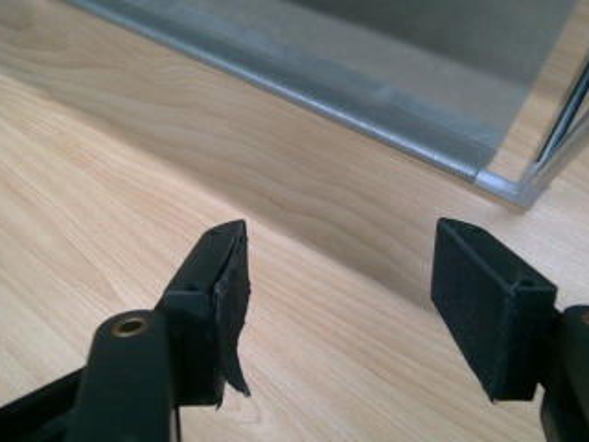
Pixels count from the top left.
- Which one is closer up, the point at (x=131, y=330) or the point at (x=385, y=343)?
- the point at (x=131, y=330)
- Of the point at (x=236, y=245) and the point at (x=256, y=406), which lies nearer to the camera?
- the point at (x=236, y=245)
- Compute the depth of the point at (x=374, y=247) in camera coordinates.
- 24.0 cm
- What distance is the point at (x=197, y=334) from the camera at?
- 7.2 cm
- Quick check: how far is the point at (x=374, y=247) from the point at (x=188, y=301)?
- 18.3 cm
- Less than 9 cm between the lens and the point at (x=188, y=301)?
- yep
